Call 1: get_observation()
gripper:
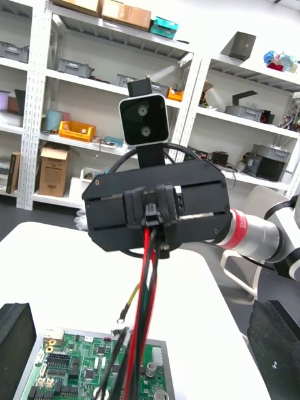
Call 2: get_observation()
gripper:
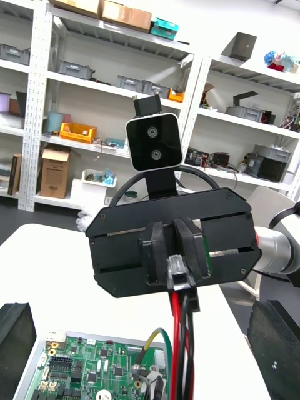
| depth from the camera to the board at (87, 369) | 32 cm |
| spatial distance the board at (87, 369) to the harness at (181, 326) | 30 cm |
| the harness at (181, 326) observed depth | 9 cm |
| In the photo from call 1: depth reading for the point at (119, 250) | 21 cm |
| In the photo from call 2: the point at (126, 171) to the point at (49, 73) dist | 113 cm |
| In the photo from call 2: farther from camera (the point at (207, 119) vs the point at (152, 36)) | the point at (207, 119) |
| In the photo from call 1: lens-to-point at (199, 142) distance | 278 cm |
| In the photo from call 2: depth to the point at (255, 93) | 248 cm |
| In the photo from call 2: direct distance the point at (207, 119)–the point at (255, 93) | 53 cm |
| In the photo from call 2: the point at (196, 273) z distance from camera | 11 cm |
